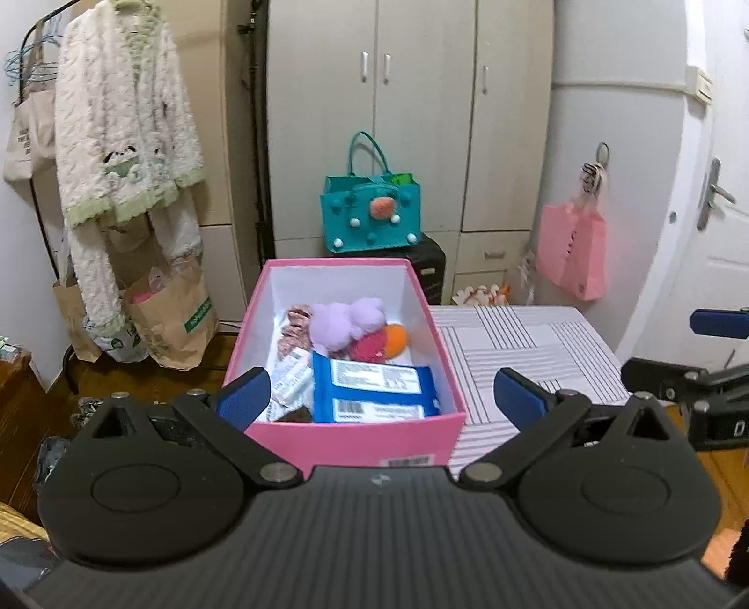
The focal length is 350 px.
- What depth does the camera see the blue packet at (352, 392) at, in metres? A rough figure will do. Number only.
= 0.31
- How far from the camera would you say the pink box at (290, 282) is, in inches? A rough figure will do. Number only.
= 20
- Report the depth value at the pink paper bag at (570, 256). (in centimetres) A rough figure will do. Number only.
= 104
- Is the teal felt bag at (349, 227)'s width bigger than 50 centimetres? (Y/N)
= N
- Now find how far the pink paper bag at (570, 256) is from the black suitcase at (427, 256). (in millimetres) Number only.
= 491
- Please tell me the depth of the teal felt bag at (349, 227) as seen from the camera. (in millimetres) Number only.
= 1024
